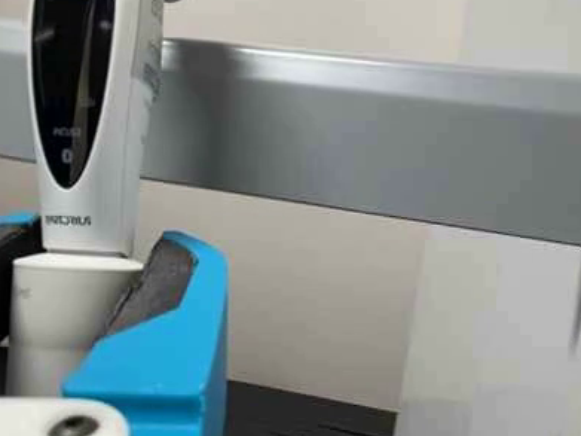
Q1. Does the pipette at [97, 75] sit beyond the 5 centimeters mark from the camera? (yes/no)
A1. Yes

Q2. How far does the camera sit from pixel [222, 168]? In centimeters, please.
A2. 21.4 centimeters

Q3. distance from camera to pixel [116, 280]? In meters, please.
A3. 0.122 meters

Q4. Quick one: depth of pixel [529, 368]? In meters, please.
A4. 0.317 meters

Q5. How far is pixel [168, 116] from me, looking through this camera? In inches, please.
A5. 8.5 inches

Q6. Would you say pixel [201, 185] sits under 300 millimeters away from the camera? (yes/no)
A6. Yes

